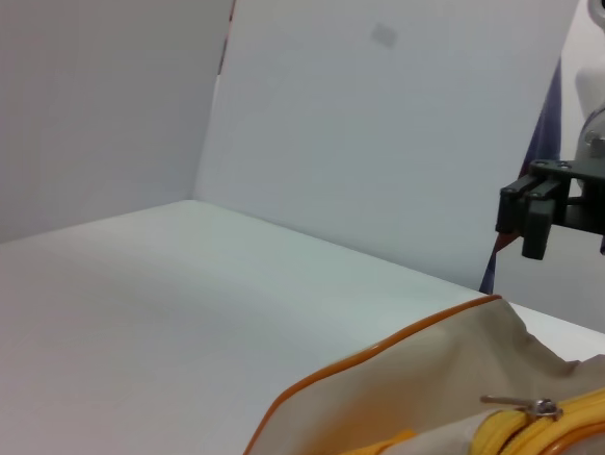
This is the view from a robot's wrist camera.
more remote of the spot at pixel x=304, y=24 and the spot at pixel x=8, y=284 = the spot at pixel x=304, y=24
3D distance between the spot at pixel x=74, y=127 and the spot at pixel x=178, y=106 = 192 mm
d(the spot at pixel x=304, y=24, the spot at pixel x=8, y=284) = 498 mm
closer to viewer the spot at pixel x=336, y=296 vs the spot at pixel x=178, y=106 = the spot at pixel x=336, y=296
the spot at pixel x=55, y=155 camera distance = 590 mm
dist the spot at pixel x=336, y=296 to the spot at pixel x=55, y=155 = 300 mm
